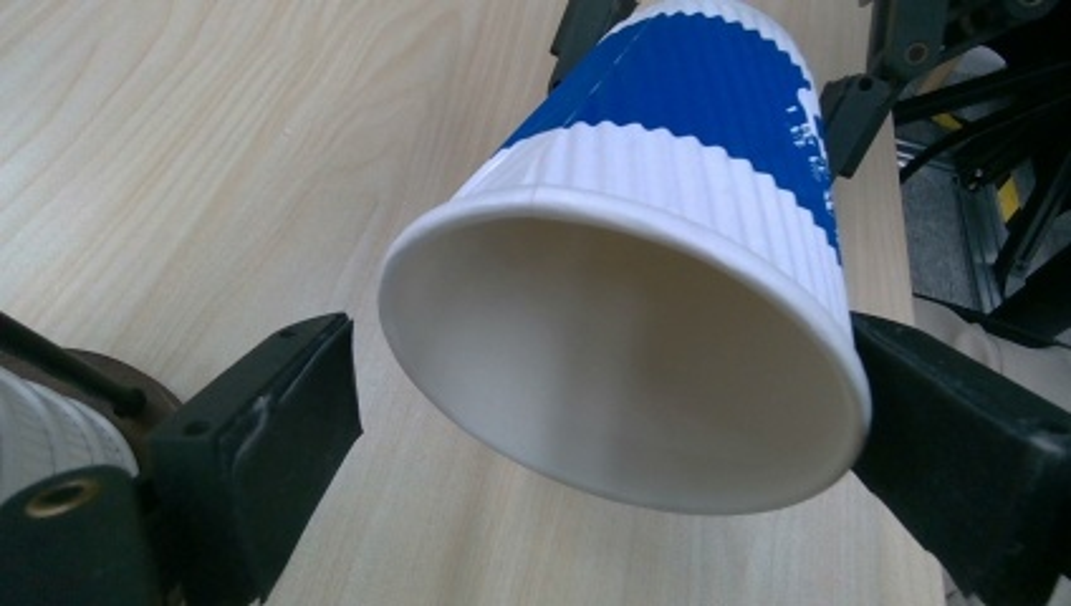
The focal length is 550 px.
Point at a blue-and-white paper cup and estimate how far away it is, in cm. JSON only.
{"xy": [660, 405], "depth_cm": 11.0}
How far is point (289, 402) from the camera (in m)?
0.072
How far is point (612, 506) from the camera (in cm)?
18.0
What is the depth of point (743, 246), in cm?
7.1
